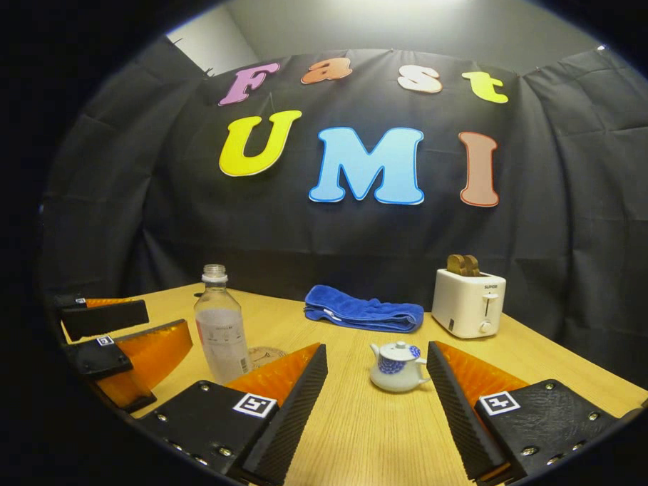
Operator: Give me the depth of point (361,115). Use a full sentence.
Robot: The estimated depth of point (361,115) from the camera is 68.9 centimetres.
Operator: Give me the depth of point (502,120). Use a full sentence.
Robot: The estimated depth of point (502,120) from the camera is 57.9 centimetres.
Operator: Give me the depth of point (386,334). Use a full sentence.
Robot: The estimated depth of point (386,334) from the camera is 48.1 centimetres.
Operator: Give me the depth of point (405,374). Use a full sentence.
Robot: The estimated depth of point (405,374) from the camera is 24.6 centimetres.
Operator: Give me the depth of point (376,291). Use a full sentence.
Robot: The estimated depth of point (376,291) from the camera is 68.1 centimetres.
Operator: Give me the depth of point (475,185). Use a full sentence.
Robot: The estimated depth of point (475,185) from the camera is 60.8 centimetres.
